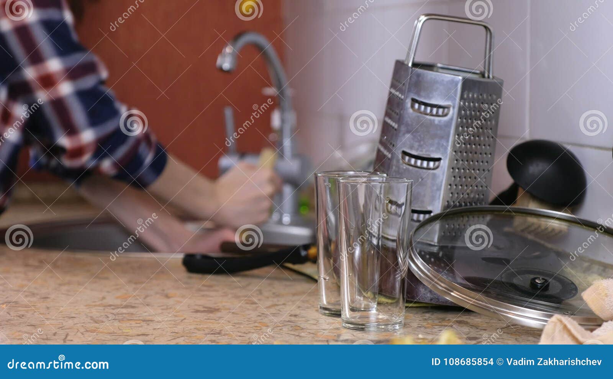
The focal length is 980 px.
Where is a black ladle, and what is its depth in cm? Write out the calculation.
Pixel: (544, 174)
Edge pixels: (507, 169), (585, 178)
Span in the image = √((585 - 507)² + (178 - 169)²) = 79 px
Actual span ≈ 7.3 cm
Distance = focal length · actual span / span in the image = 980 · 7.3 / 79 = 90.6 cm
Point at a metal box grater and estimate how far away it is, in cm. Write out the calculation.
Pixel: (440, 136)
Edge pixels: (428, 301), (450, 16)
Span in the image = √((450 - 428)² + (301 - 16)²) = 286 px
Actual span ≈ 25.7 cm
Distance = focal length · actual span / span in the image = 980 · 25.7 / 286 = 88.1 cm
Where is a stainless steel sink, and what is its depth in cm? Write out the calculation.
Pixel: (132, 247)
Edge pixels: (0, 234), (311, 237)
Span in the image = √((311 - 0)² + (237 - 234)²) = 311 px
Actual span ≈ 46.3 cm
Distance = focal length · actual span / span in the image = 980 · 46.3 / 311 = 145.9 cm
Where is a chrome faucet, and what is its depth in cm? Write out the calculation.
Pixel: (285, 146)
Edge pixels: (246, 31), (296, 243)
Span in the image = √((296 - 246)² + (243 - 31)²) = 218 px
Actual span ≈ 33.3 cm
Distance = focal length · actual span / span in the image = 980 · 33.3 / 218 = 149.7 cm
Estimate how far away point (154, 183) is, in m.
1.22
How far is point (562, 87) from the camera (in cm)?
95.6
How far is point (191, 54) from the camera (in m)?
2.00
